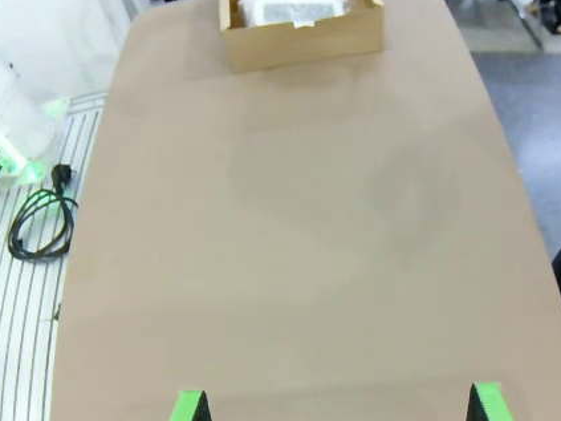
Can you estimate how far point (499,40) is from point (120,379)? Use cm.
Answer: 225.9 centimeters
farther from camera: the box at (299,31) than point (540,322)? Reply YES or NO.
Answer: YES
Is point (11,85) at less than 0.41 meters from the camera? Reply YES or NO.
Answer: NO
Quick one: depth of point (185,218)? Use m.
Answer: 0.608 meters
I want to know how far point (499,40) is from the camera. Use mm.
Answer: 2092 millimeters
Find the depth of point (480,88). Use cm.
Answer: 66.2 centimeters
